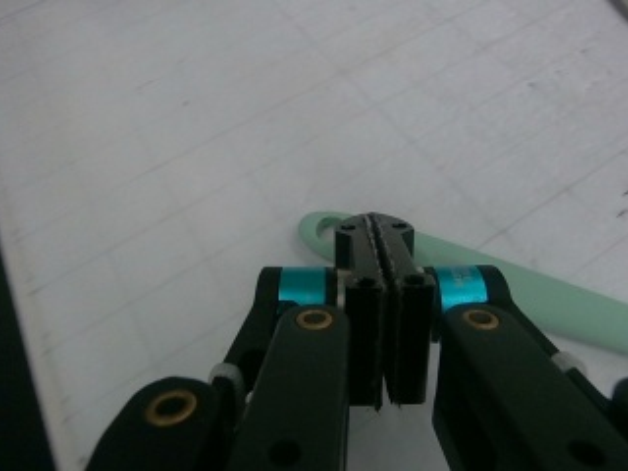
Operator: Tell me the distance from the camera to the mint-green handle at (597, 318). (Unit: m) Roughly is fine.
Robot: 0.10
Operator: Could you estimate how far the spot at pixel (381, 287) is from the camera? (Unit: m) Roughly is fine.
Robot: 0.07
